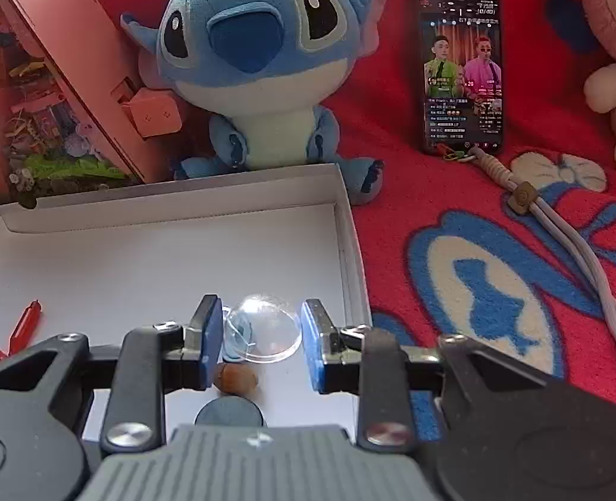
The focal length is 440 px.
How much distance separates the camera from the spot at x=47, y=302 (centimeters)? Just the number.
26.9
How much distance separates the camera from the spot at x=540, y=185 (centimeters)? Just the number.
30.8
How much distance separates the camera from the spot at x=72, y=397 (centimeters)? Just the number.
7.1
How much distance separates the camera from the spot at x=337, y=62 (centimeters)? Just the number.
27.7
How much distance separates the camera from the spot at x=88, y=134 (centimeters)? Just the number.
29.3
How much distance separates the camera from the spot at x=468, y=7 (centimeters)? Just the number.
31.8
